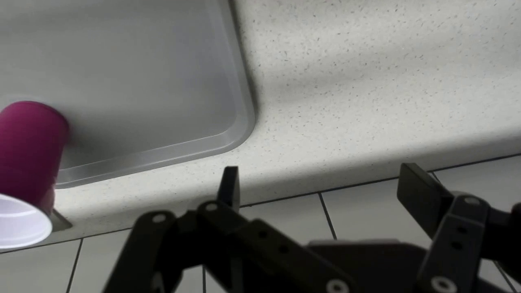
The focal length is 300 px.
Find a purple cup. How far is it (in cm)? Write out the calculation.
Position in the image: (33, 124)
Endpoints: (34, 101), (34, 243)
Size in the image = 243 - 101 = 142 px
Physical size ~ 13.7 cm
Depth = focal length * physical size / size in the image = 300 * 13.7 / 142 = 28.9 cm
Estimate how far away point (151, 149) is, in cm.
37.2
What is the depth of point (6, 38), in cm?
25.3
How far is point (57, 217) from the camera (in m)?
0.440
